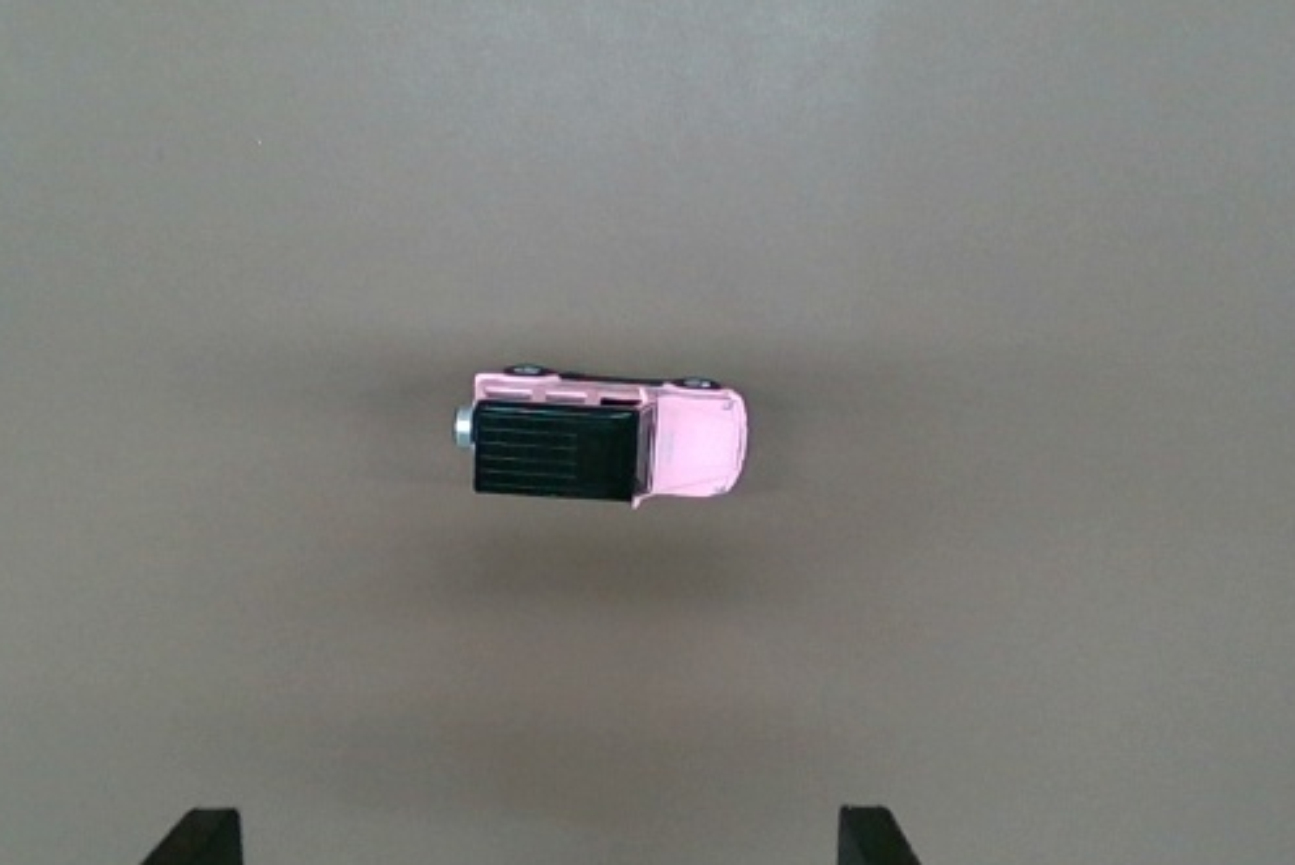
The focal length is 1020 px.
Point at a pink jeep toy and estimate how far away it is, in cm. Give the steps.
Location: (565, 435)
Endpoints: (454, 427), (746, 446)
Apparent size = √((746 − 454)² + (446 − 427)²) = 293 px
True size ≈ 12.3 cm
Depth = focal length × true size ÷ apparent size = 1020 × 12.3 ÷ 293 = 42.8 cm
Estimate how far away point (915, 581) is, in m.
0.50
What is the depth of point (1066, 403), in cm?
47.7
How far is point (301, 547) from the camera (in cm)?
50.6
